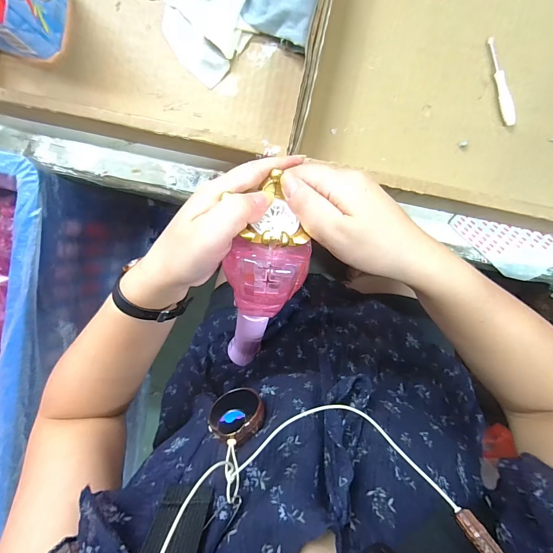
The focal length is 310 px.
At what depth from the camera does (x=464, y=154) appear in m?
0.32

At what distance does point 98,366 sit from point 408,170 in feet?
1.14

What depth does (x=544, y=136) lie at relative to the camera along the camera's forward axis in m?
0.31

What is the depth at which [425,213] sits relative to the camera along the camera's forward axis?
13.15 inches

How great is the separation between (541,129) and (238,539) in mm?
434

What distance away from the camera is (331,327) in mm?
406

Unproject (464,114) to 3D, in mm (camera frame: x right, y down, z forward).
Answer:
(188, -163, 314)

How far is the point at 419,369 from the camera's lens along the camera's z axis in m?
0.35

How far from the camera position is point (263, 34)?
318 mm

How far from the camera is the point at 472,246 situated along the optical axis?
1.085ft

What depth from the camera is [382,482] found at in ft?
0.71

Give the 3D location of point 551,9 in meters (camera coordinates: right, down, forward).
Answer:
(0.264, -0.257, 0.301)

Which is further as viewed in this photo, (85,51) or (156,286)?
(85,51)

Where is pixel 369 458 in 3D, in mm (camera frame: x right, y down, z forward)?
(69, 135, 231)

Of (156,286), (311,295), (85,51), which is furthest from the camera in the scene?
(311,295)

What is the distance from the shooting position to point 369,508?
0.676 feet

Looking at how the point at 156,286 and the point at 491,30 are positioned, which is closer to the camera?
the point at 156,286

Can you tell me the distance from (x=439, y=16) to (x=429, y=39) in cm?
2.4

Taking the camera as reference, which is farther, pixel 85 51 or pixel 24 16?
pixel 85 51

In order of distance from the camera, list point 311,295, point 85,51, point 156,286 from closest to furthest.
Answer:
point 156,286 < point 85,51 < point 311,295

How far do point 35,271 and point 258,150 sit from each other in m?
0.28

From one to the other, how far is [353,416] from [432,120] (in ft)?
0.97

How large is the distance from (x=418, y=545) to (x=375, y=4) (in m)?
0.45
